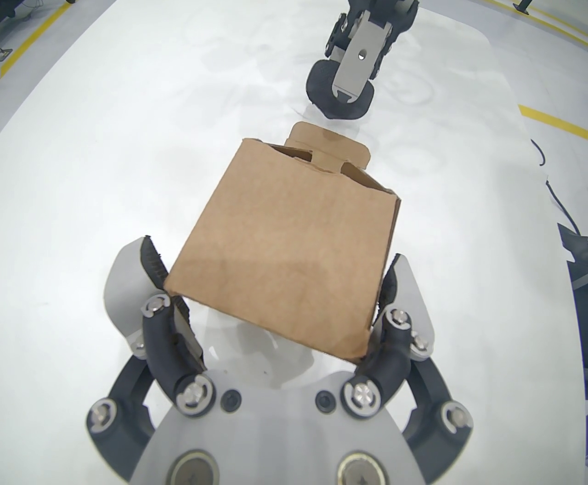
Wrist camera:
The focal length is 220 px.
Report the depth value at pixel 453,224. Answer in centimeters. 20.0 centimeters
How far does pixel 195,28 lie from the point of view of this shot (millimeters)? 258 millimeters
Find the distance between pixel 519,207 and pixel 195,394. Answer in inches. 13.0 inches
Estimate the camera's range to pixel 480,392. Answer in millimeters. 153 millimeters
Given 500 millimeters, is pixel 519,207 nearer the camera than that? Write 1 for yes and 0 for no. 1
